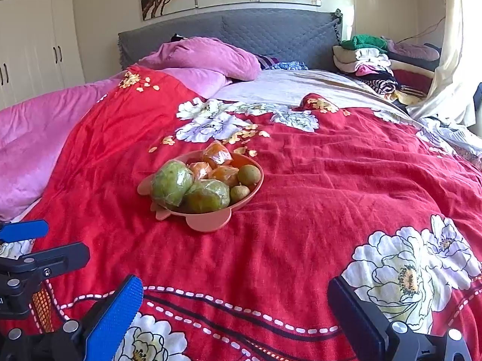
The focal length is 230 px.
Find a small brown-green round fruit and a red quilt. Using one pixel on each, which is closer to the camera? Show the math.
Small brown-green round fruit: at (248, 174), depth ≈ 26.0 cm
Red quilt: at (234, 357), depth ≈ 13.8 cm
Compare the depths: 13.8 < 26.0
Closer to the camera: red quilt
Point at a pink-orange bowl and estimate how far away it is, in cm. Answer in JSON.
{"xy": [202, 222], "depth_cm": 23.2}
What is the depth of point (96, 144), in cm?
40.0
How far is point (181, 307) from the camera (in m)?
0.18
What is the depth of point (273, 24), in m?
1.49
